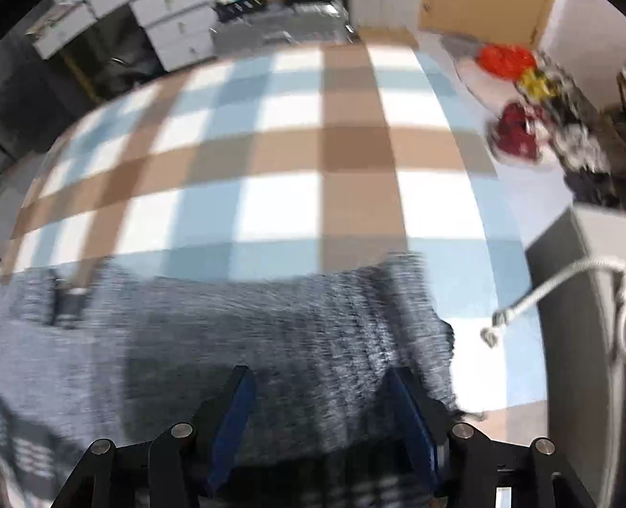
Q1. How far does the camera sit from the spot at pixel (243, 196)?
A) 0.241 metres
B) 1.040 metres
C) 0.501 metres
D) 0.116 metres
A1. A)

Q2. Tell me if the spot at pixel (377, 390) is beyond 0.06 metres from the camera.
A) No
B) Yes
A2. B)

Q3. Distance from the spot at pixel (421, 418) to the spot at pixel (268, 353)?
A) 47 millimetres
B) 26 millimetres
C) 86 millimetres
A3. C)

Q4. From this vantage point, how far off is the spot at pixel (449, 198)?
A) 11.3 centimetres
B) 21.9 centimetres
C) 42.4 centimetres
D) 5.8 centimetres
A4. B)

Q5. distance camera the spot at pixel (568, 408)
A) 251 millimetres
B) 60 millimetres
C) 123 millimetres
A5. C)

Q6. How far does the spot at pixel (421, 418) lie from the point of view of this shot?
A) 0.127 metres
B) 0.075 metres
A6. B)

